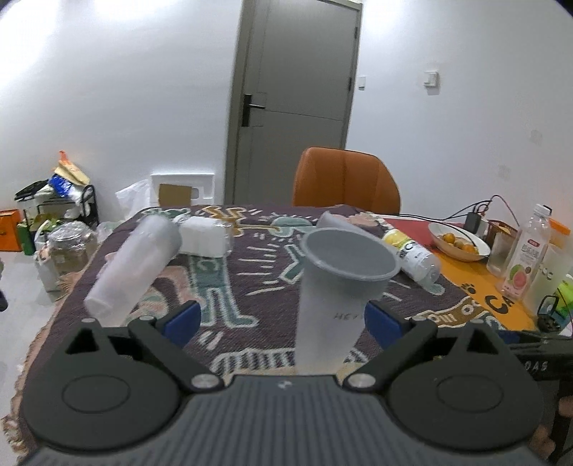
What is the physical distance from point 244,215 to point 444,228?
55.5 cm

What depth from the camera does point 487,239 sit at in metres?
0.68

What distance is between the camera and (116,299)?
0.862 feet

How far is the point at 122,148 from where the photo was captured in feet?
4.85

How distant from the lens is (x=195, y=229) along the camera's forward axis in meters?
0.41

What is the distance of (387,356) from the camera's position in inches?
2.76

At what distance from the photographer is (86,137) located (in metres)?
1.35

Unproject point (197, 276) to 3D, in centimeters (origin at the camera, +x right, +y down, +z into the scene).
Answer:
(-13.1, 5.4, 38.5)

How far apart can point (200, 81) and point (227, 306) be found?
1623 millimetres

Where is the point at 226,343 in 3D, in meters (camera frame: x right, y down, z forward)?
(-0.065, 0.118, 0.282)

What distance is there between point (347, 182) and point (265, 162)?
0.93m

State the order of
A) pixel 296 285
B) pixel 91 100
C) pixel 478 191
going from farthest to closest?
1. pixel 91 100
2. pixel 478 191
3. pixel 296 285

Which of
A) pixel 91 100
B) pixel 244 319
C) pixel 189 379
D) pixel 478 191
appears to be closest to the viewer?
pixel 189 379

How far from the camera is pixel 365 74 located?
151.6cm

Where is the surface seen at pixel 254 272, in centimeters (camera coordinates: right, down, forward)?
(-4.7, 5.2, 41.8)

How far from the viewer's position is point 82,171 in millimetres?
1438

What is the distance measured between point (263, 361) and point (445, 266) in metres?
0.48

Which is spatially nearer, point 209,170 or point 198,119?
point 198,119

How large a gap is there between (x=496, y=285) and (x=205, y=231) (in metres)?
0.62

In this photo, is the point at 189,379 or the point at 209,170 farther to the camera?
the point at 209,170

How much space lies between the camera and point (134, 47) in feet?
3.88

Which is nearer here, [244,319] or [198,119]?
[244,319]

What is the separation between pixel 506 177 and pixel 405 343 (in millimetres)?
998
